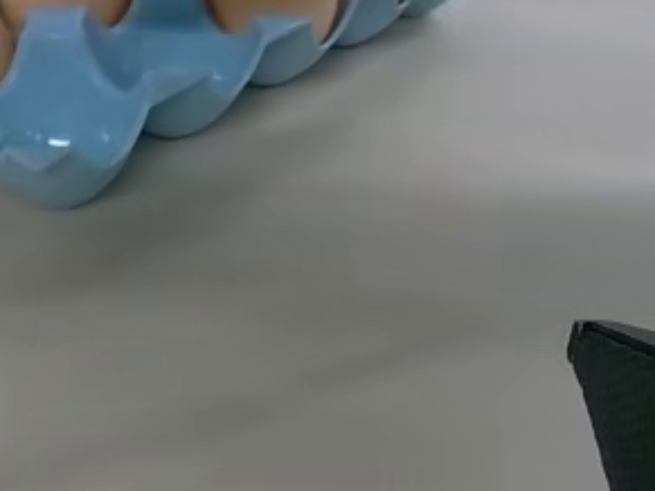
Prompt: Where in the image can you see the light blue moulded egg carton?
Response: [82, 122]

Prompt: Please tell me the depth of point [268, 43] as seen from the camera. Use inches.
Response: I'd say 10.2 in.

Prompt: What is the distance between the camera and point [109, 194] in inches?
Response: That's 9.4 in.

